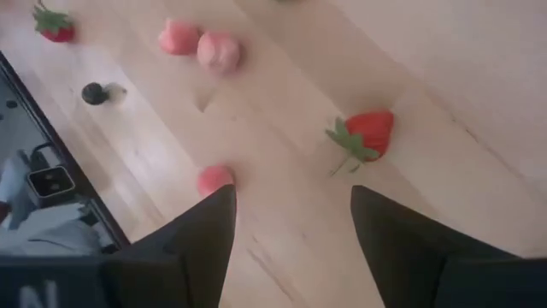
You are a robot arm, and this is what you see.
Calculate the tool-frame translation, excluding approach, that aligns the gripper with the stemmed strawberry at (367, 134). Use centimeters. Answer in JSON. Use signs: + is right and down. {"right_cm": 4.7, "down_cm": -0.6}
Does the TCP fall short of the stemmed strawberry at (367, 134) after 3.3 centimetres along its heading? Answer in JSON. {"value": true}
